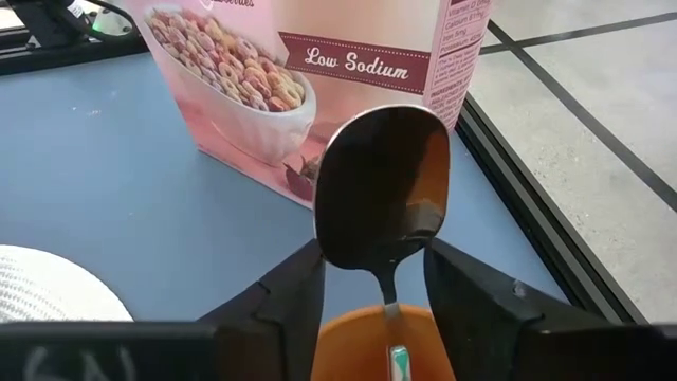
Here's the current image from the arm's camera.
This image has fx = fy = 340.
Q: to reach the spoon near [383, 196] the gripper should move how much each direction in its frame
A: Right 0.1 in, up 0.7 in and forward 0.1 in
